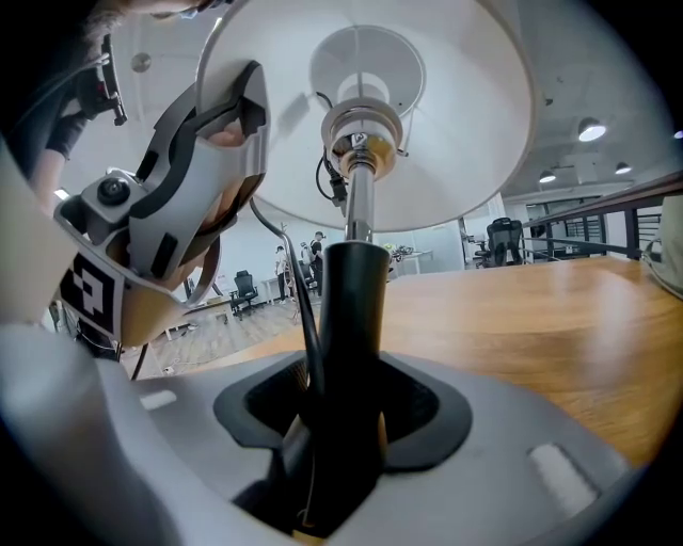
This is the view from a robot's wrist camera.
Question: From where this photo was taken, how far away is the spot at pixel x=432, y=243?
A) 6 feet
B) 21 feet
C) 40 feet
D) 11 feet
Answer: D)

Question: how far away is the spot at pixel x=432, y=243 from the spot at pixel x=247, y=326
A) 14 feet
B) 25 feet
Answer: A)

Question: The spot at pixel x=218, y=352 or the spot at pixel x=247, y=326: which one is nearer the camera?
A) the spot at pixel x=247, y=326
B) the spot at pixel x=218, y=352
Answer: B)

Question: For this image, determine the depth of the spot at pixel x=223, y=322.
A) 7 feet
B) 10 feet
C) 5 feet
Answer: B)

Question: The spot at pixel x=445, y=259 or the spot at pixel x=205, y=332, farther from camera?
A) the spot at pixel x=445, y=259
B) the spot at pixel x=205, y=332
Answer: A)

Question: Between the spot at pixel x=431, y=262 and the spot at pixel x=223, y=322, what's the distance?
A) 11 feet
B) 16 feet
Answer: B)

